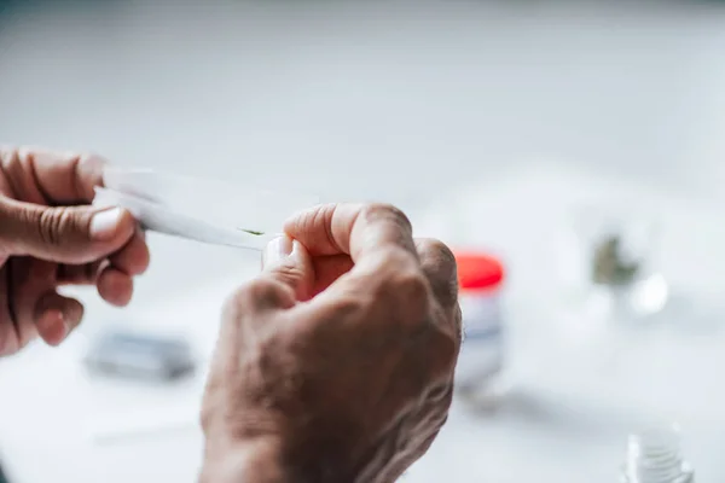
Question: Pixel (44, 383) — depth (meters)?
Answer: 0.828

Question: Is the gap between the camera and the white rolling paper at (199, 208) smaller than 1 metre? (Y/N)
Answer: Y

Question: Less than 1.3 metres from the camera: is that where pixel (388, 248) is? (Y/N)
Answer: Y

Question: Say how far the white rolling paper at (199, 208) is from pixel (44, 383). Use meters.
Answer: 0.216

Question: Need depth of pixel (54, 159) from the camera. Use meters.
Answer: 0.771

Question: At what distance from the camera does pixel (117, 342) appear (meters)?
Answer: 0.833

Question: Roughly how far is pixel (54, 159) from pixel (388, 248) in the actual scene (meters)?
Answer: 0.280

